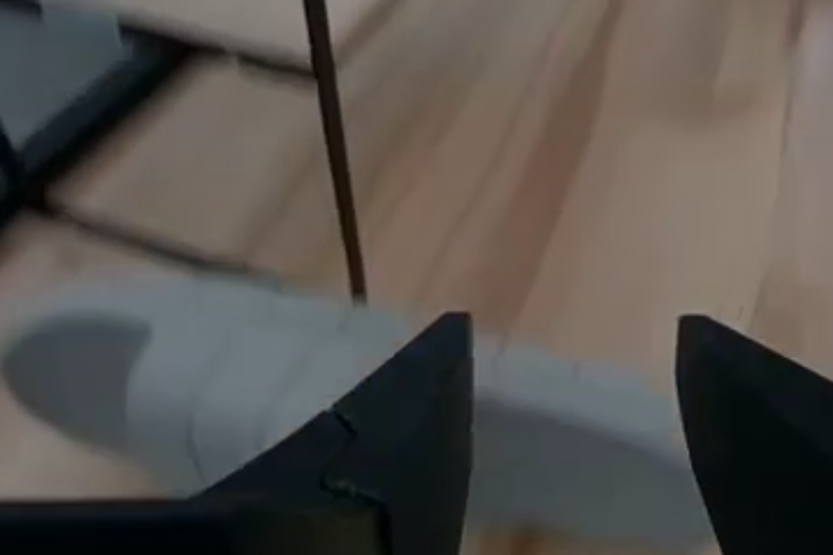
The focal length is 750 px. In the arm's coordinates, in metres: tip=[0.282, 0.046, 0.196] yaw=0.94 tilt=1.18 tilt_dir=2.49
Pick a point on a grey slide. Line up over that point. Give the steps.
Grey slide: at (175, 368)
Going straight down, the gripper lands: below the image
Error right in the image ≈ -0.105 m
Error up in the image ≈ 0.068 m
Image right, in the arm's axes = (cos(yaw), sin(yaw)) = (cos(0.94), sin(0.94)) = (0.590, 0.808)
Image up, in the arm's axes = (-sin(yaw), cos(yaw)) = (-0.808, 0.590)
Move = error right * image right + error up * image up = -0.105 * (0.590, 0.808) + 0.068 * (-0.808, 0.590) = (-0.117, -0.045) m
New position = tip + move = (0.282, 0.046) + (-0.117, -0.045) = (0.165, 0.001) m
Length of the move = sqrt((-0.117)^2 + (-0.045)^2) = 0.125 m
Already lined up (within 0.02 m)? 0.125 >= 0.02, so no
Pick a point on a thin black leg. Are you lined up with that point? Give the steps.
Thin black leg: at (314, 1)
Going straight down, the gripper lands: below the image
Error right in the image ≈ -0.072 m
Error up in the image ≈ 0.158 m
Image right, in the arm's axes = (cos(yaw), sin(yaw)) = (cos(0.94), sin(0.94)) = (0.590, 0.808)
Image up, in the arm's axes = (-sin(yaw), cos(yaw)) = (-0.808, 0.590)
Move = error right * image right + error up * image up = -0.072 * (0.590, 0.808) + 0.158 * (-0.808, 0.590) = (-0.170, 0.035) m
New position = tip + move = (0.282, 0.046) + (-0.170, 0.035) = (0.112, 0.081) m
Length of the move = sqrt((-0.170)^2 + 0.035^2) = 0.174 m
Lined up (within 0.02 m)? 0.174 >= 0.02, so no
